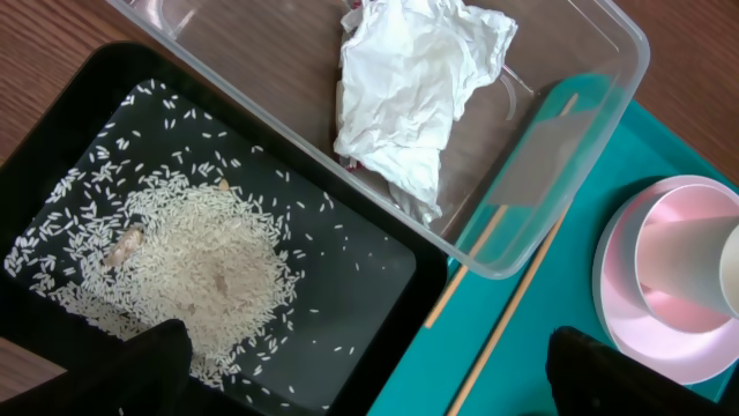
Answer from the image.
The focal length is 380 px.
Which side of the frame should the arm head for if it wants to avoid the black tray located at (52, 333): left or right?
Right.

Which half of the photo should I crop off to keep the part of the black tray located at (52, 333), right or left?
Right.

